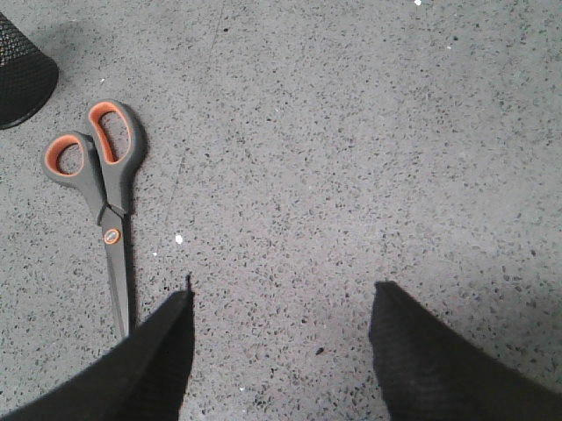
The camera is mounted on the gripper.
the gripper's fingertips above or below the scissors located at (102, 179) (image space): below
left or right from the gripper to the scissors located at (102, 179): left
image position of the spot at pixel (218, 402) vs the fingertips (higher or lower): lower
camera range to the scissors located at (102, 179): 30.7 cm
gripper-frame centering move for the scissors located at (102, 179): 12.7 cm left and 2.2 cm down
